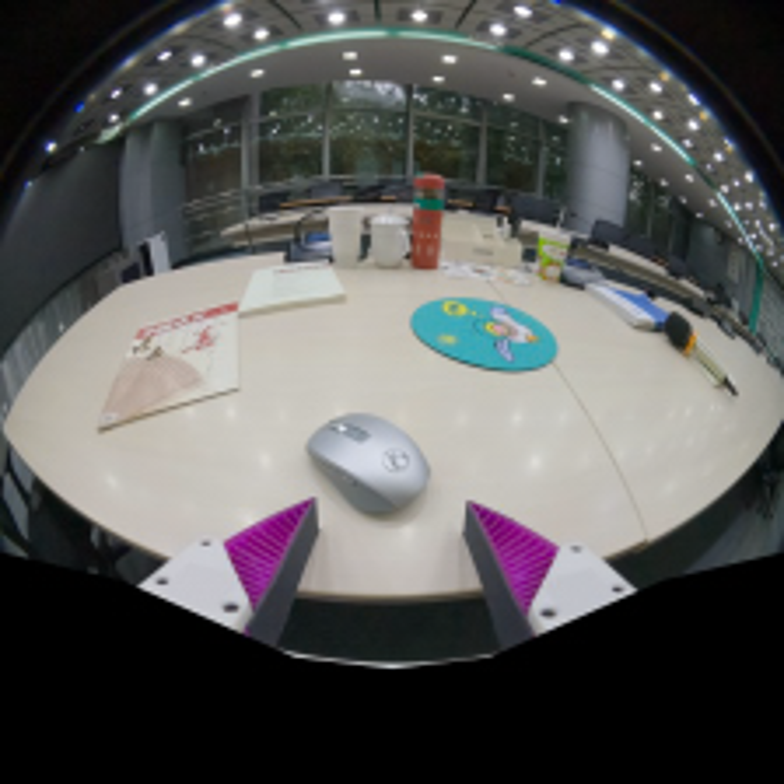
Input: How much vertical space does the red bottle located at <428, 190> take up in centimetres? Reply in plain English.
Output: In this pose, the height of the red bottle located at <428, 190> is 21.0 cm.
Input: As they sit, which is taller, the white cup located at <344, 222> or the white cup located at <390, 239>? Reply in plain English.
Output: Of the white cup located at <344, 222> and the white cup located at <390, 239>, the white cup located at <344, 222> is taller.
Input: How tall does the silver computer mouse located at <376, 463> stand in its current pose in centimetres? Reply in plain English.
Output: In this pose, the height of the silver computer mouse located at <376, 463> is 3.3 cm.
